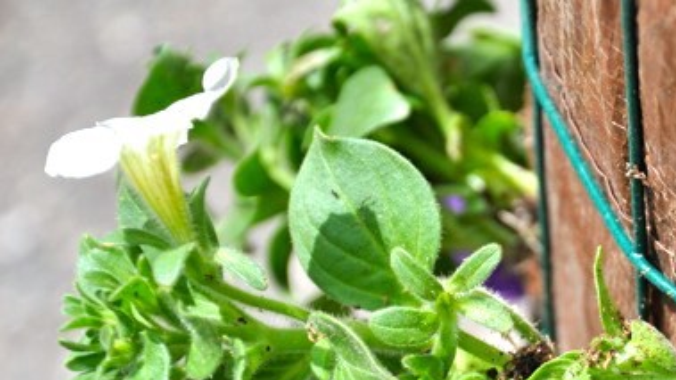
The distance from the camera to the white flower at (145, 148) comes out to 65.3 cm.
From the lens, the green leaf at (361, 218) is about 65.2 cm away.
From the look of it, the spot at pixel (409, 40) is 85.0 cm from the camera.
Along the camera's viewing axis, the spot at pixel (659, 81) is 59.5 cm out.
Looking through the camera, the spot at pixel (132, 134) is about 64.4 cm away.
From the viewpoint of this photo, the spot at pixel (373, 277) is 66.1 cm away.
